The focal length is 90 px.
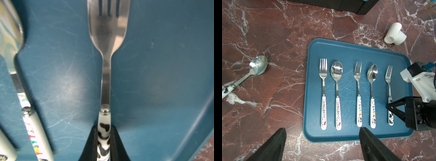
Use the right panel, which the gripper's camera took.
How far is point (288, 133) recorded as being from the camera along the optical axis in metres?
0.224

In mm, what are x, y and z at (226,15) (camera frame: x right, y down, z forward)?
(-263, -155, 210)

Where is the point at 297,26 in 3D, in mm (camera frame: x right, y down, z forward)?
(-96, -150, 261)

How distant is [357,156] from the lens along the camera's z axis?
27.4 cm

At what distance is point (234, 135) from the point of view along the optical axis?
0.191m

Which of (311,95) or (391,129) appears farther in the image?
(391,129)

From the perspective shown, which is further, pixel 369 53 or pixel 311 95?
pixel 369 53

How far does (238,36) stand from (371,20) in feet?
1.389

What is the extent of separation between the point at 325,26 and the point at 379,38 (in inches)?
8.07

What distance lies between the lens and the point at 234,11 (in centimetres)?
21.6

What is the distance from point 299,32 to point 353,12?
0.673 ft

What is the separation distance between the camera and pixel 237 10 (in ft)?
0.719

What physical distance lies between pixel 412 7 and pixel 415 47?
173 mm

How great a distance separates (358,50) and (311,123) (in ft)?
0.852

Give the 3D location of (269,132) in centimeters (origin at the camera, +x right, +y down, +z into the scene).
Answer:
(-14.7, 12.1, 21.2)

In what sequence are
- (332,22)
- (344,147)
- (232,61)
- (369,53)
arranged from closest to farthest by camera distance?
(232,61) < (344,147) < (332,22) < (369,53)

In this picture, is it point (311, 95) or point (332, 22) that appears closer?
point (311, 95)

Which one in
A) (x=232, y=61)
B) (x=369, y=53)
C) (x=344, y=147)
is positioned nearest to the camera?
(x=232, y=61)

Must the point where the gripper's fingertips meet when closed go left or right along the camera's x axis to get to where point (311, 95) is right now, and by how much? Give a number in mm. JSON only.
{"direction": "left", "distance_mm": 41}

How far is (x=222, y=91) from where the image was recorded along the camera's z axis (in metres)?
0.185

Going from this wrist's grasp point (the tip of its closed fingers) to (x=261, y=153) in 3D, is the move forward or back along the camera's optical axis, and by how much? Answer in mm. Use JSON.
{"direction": "back", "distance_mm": 37}

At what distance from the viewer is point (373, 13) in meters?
0.353

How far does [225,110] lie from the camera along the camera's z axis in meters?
0.190

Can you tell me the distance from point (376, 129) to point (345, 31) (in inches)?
12.37

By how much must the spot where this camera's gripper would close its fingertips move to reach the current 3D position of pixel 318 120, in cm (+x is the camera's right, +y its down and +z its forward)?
(-2.4, 5.1, 15.0)

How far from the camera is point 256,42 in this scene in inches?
8.83

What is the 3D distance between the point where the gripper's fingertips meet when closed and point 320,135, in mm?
174
